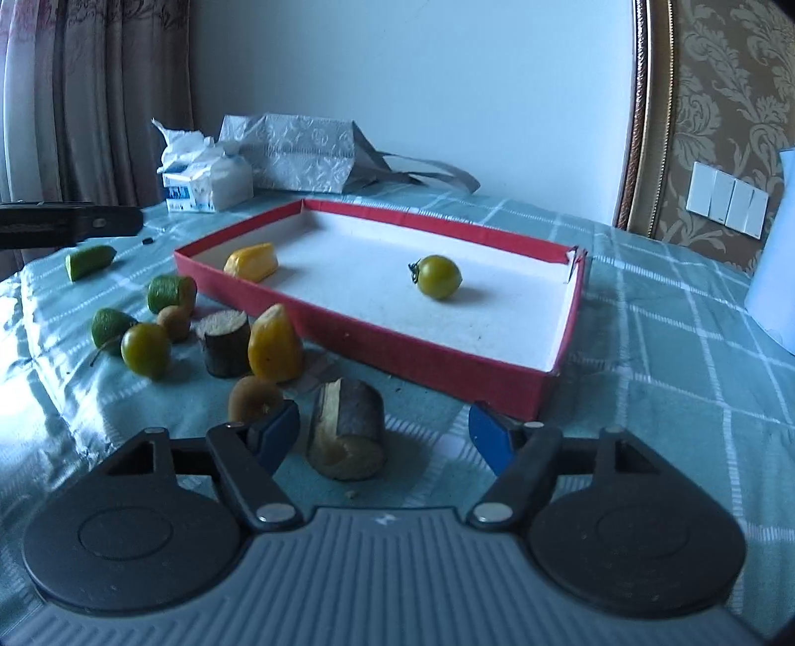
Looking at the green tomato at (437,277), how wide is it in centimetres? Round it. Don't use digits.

three centimetres

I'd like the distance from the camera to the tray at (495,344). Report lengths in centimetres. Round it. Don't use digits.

twenty-four centimetres

